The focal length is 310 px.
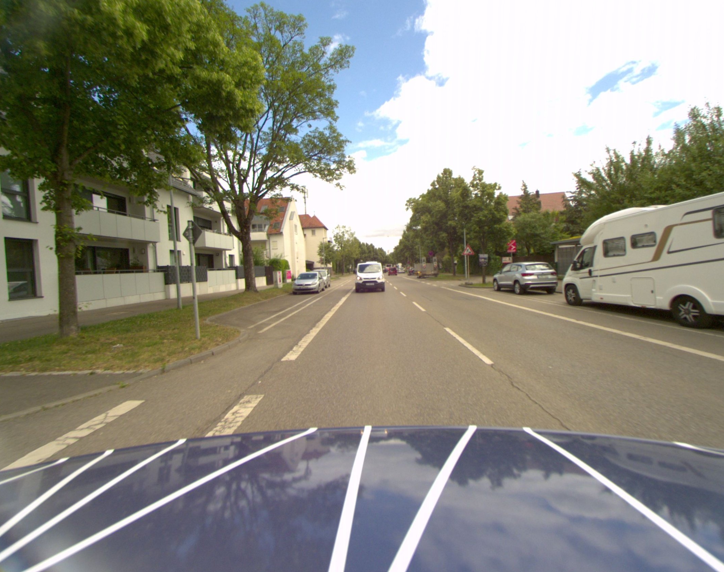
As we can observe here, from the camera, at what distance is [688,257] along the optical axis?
6.45 meters

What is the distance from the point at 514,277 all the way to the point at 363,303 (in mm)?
7624

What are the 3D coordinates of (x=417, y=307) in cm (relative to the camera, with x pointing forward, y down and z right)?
(1273, 86, 228)

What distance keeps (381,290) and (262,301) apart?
877 cm

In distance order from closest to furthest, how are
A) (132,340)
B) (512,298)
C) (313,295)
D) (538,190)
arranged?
(132,340)
(512,298)
(313,295)
(538,190)

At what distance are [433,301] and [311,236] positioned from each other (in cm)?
5619

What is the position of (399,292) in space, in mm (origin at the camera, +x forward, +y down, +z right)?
(19936, 417, 2438)

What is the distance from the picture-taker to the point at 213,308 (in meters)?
13.1

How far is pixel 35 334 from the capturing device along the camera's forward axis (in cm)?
894

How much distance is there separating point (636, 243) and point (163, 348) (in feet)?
38.4

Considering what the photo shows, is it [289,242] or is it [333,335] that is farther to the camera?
[289,242]

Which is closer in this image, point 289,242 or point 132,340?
point 132,340

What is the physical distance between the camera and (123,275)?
17108mm

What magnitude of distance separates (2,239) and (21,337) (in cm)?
482

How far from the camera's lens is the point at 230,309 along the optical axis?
13.2 metres

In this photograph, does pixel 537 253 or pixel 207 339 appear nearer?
pixel 207 339

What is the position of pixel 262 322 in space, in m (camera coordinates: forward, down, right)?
(10.48, 1.18, -3.33)

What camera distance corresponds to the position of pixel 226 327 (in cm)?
970

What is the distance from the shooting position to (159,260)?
18376 mm

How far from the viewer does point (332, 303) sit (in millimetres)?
15201

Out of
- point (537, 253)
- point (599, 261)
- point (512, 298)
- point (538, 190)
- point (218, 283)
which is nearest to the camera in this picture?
point (599, 261)

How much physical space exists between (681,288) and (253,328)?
1068cm

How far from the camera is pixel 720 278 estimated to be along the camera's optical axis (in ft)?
19.3
